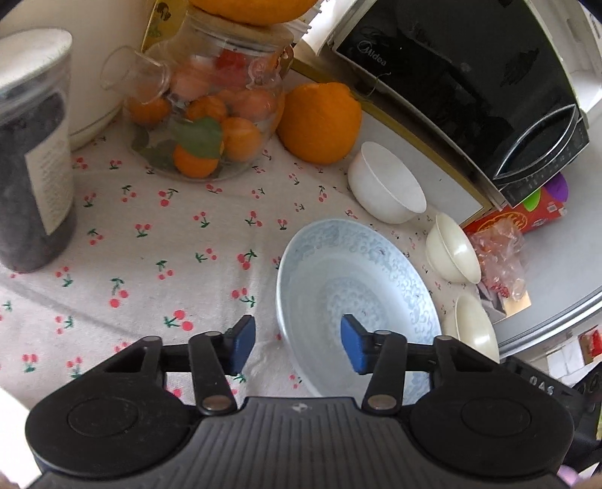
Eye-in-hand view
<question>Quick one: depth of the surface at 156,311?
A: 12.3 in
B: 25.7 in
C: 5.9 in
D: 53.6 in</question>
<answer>C</answer>
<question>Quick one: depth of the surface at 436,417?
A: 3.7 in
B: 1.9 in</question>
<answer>B</answer>
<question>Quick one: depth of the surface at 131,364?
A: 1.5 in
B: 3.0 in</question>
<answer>B</answer>
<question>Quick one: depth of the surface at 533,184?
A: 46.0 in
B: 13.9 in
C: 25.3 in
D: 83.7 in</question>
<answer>B</answer>
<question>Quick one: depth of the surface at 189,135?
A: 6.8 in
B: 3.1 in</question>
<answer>A</answer>
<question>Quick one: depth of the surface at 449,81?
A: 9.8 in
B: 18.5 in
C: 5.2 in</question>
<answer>A</answer>
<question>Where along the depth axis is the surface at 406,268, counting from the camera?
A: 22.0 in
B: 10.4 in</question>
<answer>B</answer>
